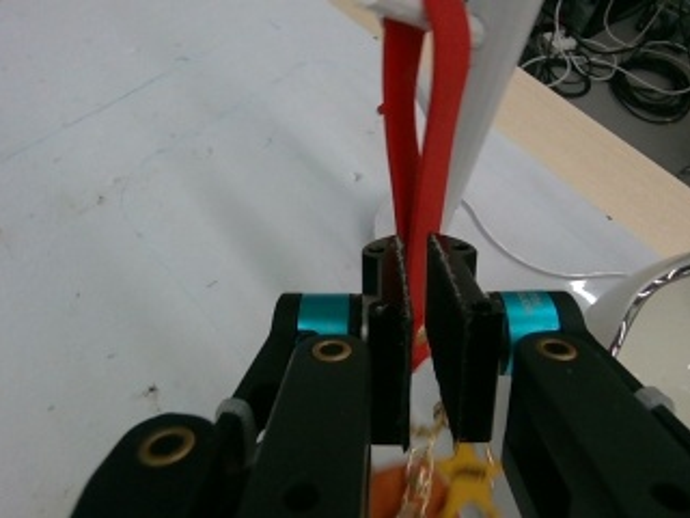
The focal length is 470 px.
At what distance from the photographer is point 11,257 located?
24.8 cm

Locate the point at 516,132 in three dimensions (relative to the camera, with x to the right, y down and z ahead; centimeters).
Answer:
(11.1, -8.2, 29.7)

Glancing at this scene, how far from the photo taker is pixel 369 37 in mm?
326

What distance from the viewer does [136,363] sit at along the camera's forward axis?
22.4 cm

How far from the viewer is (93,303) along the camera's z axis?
0.778ft

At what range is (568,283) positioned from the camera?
0.793ft

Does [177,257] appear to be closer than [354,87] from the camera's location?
Yes

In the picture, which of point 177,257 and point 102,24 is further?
point 102,24

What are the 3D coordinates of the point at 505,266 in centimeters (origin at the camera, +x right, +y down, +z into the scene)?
(8.4, 0.4, 24.1)

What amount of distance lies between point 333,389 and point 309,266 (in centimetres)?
18.7

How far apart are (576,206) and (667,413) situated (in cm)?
23.2

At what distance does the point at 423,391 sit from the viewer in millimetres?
218

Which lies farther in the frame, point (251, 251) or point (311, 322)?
point (251, 251)

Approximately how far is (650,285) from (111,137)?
28.8 centimetres

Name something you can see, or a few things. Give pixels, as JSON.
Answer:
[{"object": "red strap", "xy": [436, 141]}]

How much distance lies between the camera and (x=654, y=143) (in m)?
1.157

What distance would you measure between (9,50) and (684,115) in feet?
4.747

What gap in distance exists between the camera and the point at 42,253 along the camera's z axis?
24.9 cm
